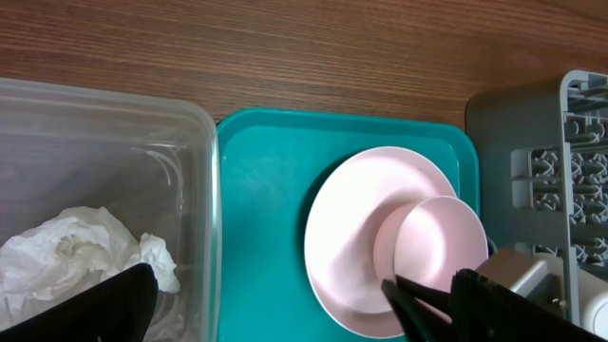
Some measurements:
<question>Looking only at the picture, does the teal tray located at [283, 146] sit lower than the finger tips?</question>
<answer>Nope</answer>
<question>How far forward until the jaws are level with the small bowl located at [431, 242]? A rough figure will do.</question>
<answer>20 cm</answer>
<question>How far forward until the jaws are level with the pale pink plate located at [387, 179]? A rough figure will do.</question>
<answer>22 cm</answer>
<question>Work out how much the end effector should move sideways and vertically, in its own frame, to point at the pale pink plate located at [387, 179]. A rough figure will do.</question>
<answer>9 cm right / 8 cm down</answer>
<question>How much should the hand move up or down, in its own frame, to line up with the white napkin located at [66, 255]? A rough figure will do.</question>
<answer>6 cm down</answer>
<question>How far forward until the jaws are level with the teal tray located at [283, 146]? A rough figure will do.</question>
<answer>20 cm</answer>
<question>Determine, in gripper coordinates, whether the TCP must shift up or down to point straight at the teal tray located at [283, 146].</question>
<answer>Down</answer>
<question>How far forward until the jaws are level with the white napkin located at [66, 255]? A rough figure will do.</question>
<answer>8 cm</answer>
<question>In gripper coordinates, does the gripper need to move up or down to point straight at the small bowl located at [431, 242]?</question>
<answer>Down</answer>
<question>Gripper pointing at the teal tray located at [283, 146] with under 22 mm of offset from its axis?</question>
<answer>Nope</answer>
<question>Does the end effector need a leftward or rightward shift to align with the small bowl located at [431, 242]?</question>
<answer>Right</answer>
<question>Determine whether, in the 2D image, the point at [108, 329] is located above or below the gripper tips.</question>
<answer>Below</answer>
